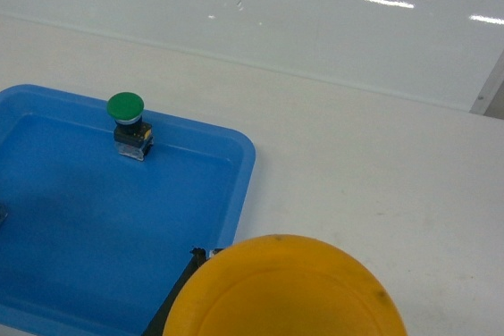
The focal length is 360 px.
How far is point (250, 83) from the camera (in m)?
0.510
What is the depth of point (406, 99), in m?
0.510
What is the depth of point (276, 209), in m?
0.394
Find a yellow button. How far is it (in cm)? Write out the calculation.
Position in the image: (285, 317)
Opposite edges: (169, 314), (399, 314)
Size in pixels = 399 - 169 = 230 px
Real size ≈ 4.2 cm
Depth = focal length × real size / size in pixels = 360 × 4.2 / 230 = 6.6 cm
